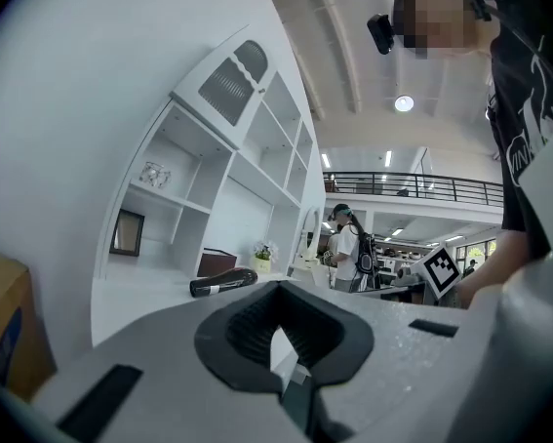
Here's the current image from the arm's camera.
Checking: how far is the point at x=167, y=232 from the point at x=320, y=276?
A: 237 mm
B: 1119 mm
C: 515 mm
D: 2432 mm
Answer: B
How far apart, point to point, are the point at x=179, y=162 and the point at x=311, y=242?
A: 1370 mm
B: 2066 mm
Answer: B
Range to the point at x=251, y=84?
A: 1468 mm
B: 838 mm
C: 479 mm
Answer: C
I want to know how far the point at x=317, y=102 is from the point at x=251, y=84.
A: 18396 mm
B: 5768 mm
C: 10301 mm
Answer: B
